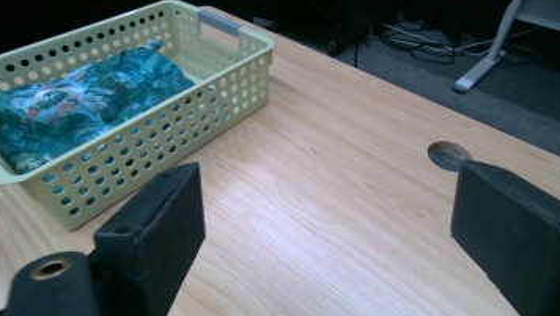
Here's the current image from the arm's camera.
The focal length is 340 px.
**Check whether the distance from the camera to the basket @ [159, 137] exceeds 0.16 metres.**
yes

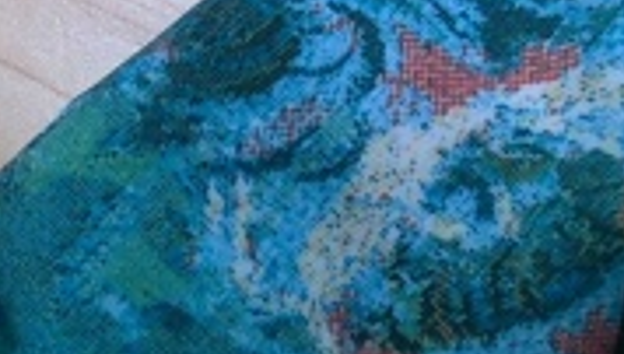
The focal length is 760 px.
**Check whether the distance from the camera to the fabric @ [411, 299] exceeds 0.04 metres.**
yes

